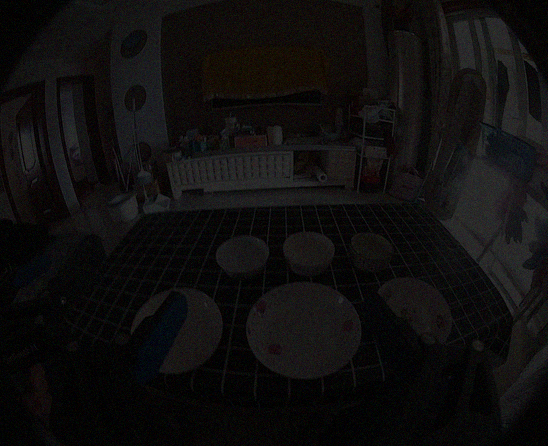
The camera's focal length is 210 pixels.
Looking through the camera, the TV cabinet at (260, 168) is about 172 centimetres away.
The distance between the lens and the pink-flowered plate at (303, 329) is 32 centimetres.
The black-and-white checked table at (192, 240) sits 55 centimetres from the camera.
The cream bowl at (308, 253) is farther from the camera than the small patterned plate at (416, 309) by 14 centimetres.
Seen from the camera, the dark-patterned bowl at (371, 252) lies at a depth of 43 centimetres.
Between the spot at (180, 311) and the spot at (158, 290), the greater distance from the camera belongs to the spot at (158, 290).
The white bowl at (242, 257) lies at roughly 46 centimetres from the camera.
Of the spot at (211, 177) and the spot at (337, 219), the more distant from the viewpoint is the spot at (211, 177).
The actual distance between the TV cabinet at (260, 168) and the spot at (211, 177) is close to 44 centimetres.
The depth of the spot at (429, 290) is 33 centimetres.
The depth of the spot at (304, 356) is 28 centimetres.
